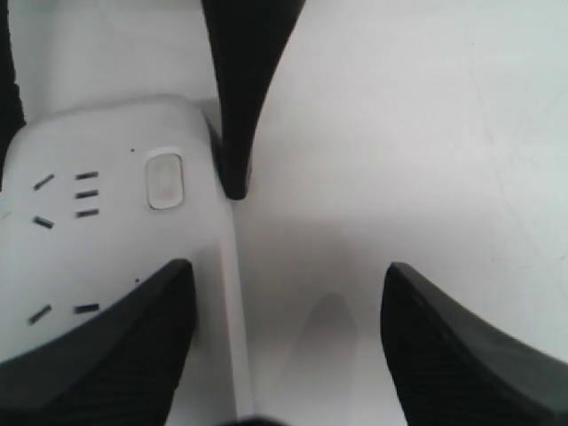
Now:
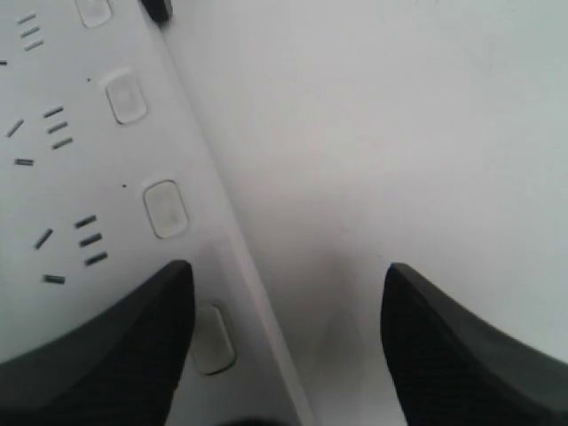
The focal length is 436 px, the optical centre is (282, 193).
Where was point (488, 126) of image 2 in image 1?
out of view
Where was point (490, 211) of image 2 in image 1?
out of view
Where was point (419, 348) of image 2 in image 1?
on the gripper
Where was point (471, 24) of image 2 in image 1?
out of view
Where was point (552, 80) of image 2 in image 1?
out of view
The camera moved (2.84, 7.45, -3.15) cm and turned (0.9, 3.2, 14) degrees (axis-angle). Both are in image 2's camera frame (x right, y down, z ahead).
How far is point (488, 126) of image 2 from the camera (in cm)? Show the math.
Same point in image 1: out of view, so can't triangulate
Depth ≈ 15.3 cm
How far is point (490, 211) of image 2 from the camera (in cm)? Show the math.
Same point in image 1: out of view, so can't triangulate
Depth ≈ 14.7 cm
